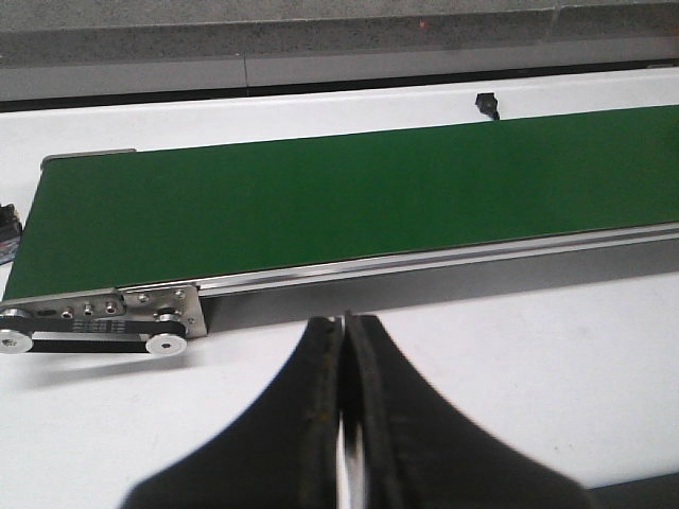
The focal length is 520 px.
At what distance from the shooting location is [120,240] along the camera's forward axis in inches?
15.40

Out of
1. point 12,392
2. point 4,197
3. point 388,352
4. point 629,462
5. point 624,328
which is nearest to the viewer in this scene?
point 388,352

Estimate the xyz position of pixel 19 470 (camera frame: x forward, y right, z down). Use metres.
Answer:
(0.342, -0.210, 0.157)

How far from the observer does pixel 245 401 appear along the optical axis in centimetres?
37.7

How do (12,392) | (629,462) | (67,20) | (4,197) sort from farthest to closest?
(67,20), (4,197), (12,392), (629,462)

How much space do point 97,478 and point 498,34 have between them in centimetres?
59.8

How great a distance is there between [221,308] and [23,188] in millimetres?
258

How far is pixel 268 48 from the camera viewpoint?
597 mm

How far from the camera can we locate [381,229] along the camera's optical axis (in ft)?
1.321

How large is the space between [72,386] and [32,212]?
0.138m

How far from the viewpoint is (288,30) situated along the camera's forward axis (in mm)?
583

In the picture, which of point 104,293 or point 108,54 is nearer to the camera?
point 104,293

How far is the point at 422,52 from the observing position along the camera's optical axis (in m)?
0.636

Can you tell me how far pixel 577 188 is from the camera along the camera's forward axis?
43.6 cm

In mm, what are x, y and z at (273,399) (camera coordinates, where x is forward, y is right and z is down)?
(81, -10, 26)

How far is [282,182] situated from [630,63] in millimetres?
544

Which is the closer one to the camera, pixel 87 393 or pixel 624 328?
pixel 87 393

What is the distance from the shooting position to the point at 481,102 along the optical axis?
2.055ft

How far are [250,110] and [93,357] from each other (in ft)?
1.103

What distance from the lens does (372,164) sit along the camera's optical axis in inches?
17.88

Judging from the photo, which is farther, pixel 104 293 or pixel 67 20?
pixel 67 20

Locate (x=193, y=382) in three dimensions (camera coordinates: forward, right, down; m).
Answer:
(0.387, -0.109, 0.112)

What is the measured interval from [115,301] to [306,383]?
31.2 cm
